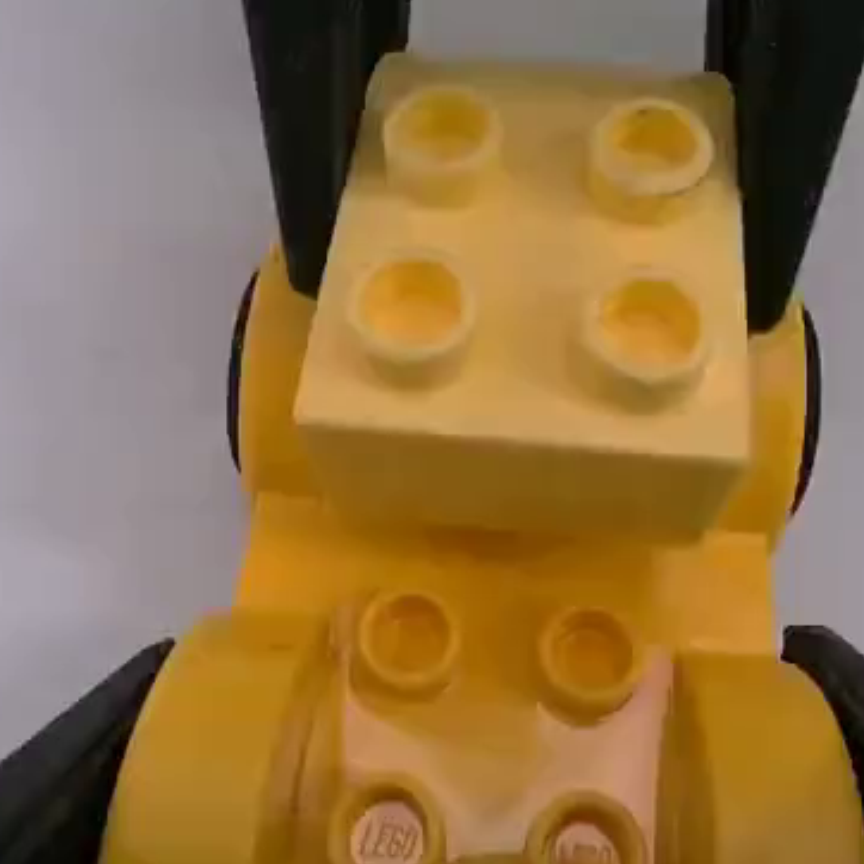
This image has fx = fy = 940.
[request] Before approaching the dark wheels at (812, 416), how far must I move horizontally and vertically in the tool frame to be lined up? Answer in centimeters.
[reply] 3.5 centimeters right; 2.2 centimeters up.
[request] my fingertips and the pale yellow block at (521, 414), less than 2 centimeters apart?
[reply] No.
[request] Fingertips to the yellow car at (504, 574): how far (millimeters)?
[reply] 13 millimeters.
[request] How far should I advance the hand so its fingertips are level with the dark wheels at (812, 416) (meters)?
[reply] 0.017 meters.
